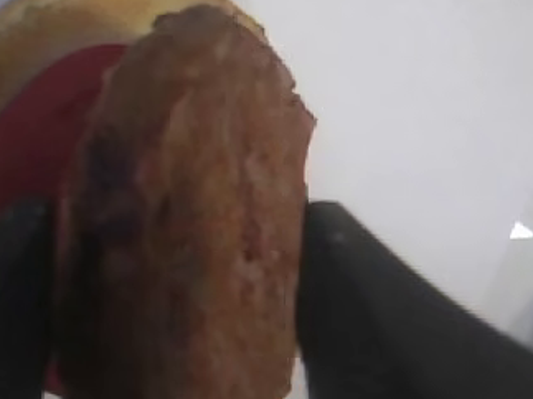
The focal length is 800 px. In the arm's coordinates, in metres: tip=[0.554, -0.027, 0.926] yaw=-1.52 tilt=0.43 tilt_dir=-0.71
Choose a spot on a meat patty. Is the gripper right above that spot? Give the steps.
Meat patty: at (180, 309)
Spot straight below the gripper: (181, 260)
Offset right in the picture ≈ -0.007 m
Offset up in the picture ≈ -0.001 m
Picture right, in the arm's axes = (cos(yaw), sin(yaw)) = (cos(-1.52), sin(-1.52)) = (0.051, -0.999)
Picture up, in the arm's axes = (-sin(yaw), cos(yaw)) = (0.999, 0.051)
Move = offset right × picture right + offset up × picture up = -0.007 × (0.051, -0.999) + (-0.001) × (0.999, 0.051) = (-0.001, 0.007) m
New position = tip + move = (0.554, -0.027) + (-0.001, 0.007) = (0.553, -0.020) m
Distance to move = √((-0.001)² + 0.007²) = 0.007 m
Lined up (within 0.02 m)? 0.007 < 0.02, so yes
